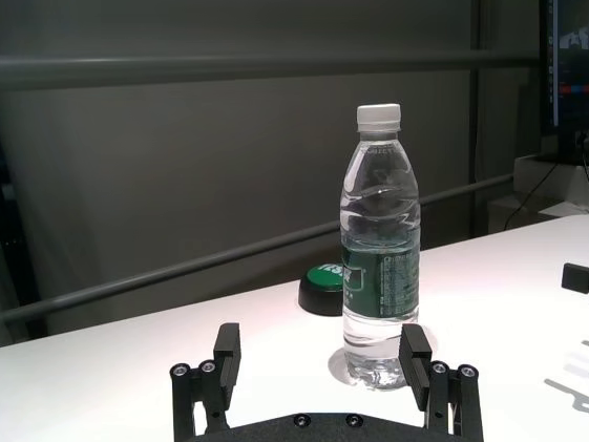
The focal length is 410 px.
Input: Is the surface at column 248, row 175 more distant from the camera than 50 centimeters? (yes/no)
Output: yes
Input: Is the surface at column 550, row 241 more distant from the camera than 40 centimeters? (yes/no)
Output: yes
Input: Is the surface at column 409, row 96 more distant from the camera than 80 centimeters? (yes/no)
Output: yes
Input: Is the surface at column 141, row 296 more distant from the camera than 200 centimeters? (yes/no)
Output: no
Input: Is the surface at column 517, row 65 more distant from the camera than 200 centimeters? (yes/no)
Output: no
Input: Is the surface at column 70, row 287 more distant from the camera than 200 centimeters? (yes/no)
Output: no
